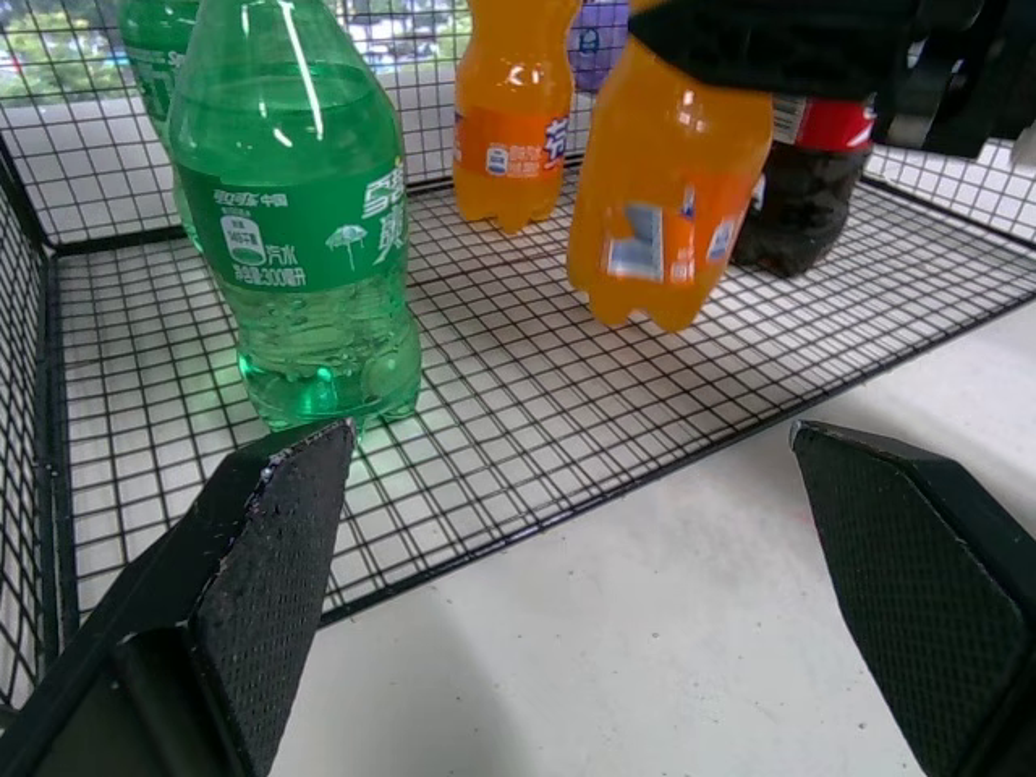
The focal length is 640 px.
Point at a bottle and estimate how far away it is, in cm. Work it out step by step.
Position in the image: (285, 136)
Edge pixels: (197, 220), (405, 202)
Size in pixels = sqrt((405 - 197)^2 + (220 - 202)^2) = 209 px
Actual size ≈ 5.9 cm
Depth = focal length * actual size / size in pixels = 640 * 5.9 / 209 = 18.1 cm
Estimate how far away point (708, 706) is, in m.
0.16
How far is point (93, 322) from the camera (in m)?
0.29
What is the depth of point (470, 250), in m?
0.36
